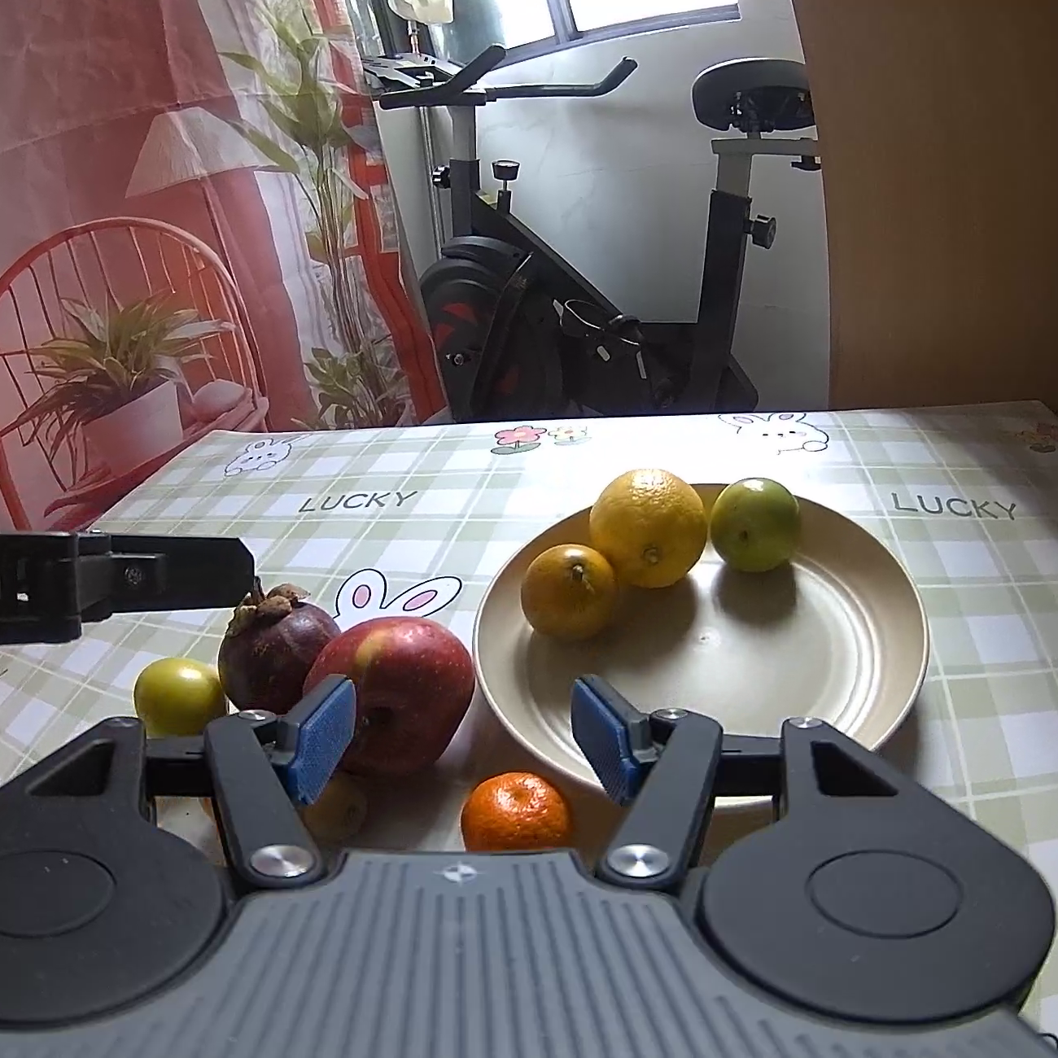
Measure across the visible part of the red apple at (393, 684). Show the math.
True size ≈ 5.8 cm
Endpoints: (363, 623), (431, 763)
Size in pixels = sqrt((431 - 363)^2 + (763 - 623)^2) = 156 px
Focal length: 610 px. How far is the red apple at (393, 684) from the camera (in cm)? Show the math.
Distance = focal length * true size / size in pixels = 610 * 5.8 / 156 = 22.7 cm
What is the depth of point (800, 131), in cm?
63.1
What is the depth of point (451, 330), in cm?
133.9
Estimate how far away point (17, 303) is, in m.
0.546
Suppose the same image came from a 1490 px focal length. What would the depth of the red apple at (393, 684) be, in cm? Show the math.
Distance = focal length * true size / size in pixels = 1490 * 5.8 / 156 = 55.4 cm
